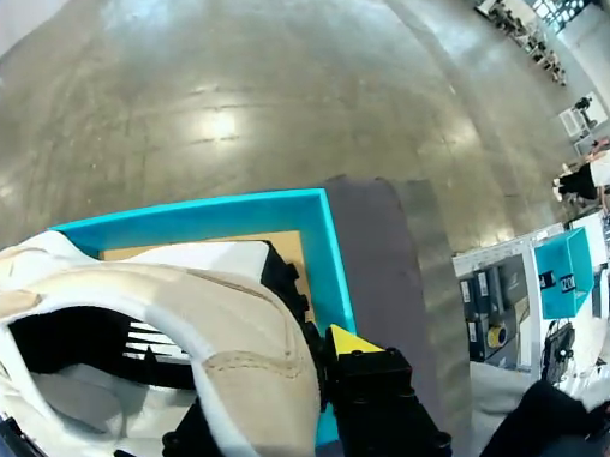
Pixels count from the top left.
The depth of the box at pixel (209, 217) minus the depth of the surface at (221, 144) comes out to -0.97 m.
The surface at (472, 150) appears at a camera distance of 1.79 m.
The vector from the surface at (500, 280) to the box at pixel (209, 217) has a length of 1.13 m.
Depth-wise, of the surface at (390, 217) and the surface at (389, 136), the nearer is the surface at (390, 217).
